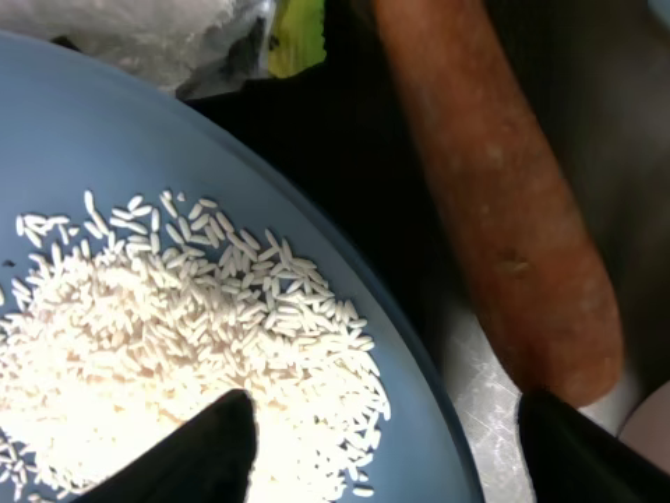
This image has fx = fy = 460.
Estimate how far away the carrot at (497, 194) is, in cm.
8.8
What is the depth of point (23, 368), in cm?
13.6
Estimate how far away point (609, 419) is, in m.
0.12
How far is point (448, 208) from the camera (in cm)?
9.1
